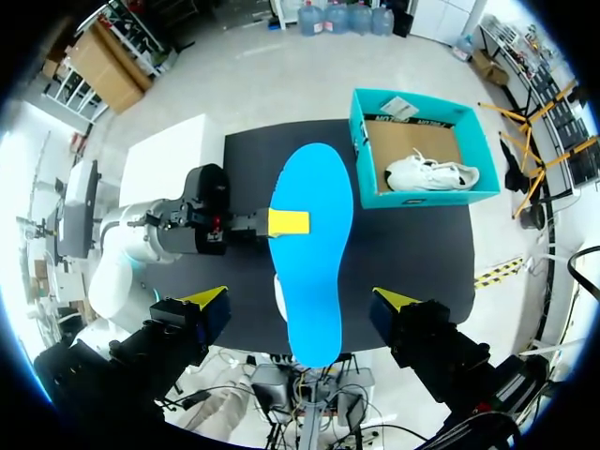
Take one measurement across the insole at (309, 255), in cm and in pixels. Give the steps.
True size: about 7.2 cm
Opposite edges: (271, 254), (341, 256)
Size in pixels = sqrt((341 - 271)^2 + (256 - 254)^2) = 70 px
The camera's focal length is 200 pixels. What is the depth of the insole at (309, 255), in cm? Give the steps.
Depth = focal length * true size / size in pixels = 200 * 7.2 / 70 = 20.6 cm
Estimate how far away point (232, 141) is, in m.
0.598
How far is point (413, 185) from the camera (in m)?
0.448
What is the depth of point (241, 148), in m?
0.590
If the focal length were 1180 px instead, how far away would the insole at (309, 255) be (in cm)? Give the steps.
Depth = focal length * true size / size in pixels = 1180 * 7.2 / 70 = 121.4 cm
